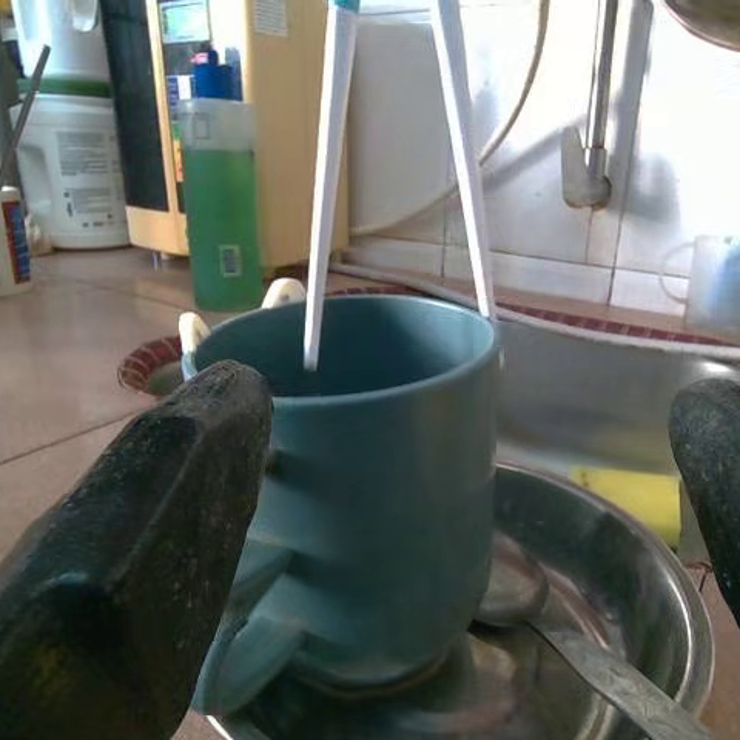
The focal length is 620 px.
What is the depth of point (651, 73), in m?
0.543
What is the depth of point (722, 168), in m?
0.534
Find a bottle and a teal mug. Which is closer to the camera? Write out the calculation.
Bottle: pixel (215, 127), depth ≈ 48.8 cm
Teal mug: pixel (363, 574), depth ≈ 14.1 cm
Compare the depths: 14.1 < 48.8
Answer: teal mug
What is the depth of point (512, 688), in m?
0.173
